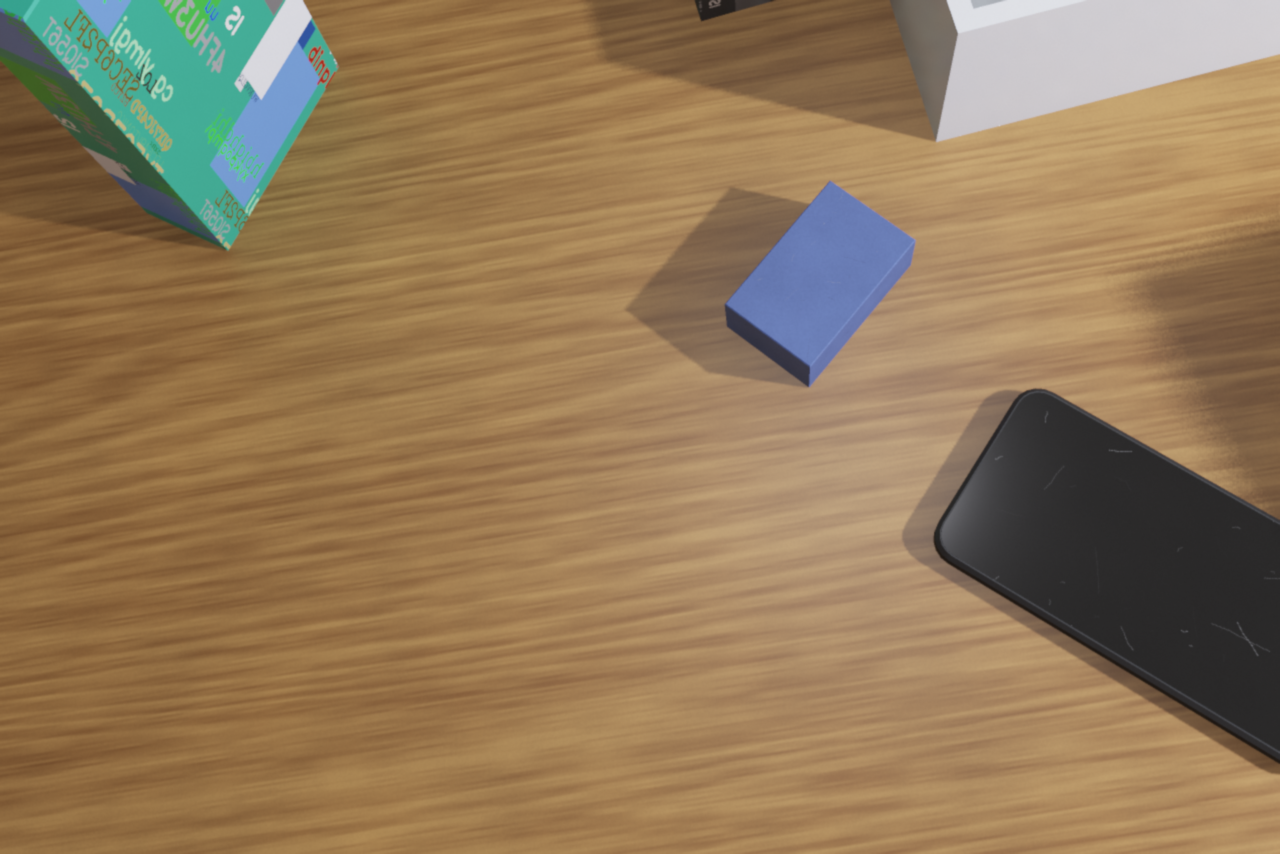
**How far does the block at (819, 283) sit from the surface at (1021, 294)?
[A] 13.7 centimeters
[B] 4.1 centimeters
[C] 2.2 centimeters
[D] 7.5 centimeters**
D

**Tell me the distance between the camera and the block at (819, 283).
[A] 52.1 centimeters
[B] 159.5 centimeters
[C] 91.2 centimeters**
A

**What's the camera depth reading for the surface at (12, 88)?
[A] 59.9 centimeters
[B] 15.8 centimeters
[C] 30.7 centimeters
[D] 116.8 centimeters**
A

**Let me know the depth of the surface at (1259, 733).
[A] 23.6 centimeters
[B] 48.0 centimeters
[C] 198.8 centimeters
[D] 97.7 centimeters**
B

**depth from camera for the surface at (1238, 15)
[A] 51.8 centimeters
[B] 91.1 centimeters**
A

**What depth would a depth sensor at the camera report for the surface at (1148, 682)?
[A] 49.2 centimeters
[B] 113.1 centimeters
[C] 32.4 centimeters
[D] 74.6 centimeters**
A

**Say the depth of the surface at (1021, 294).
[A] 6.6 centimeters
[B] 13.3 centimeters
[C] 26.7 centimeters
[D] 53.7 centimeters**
D

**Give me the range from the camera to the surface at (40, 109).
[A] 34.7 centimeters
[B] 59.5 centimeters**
B

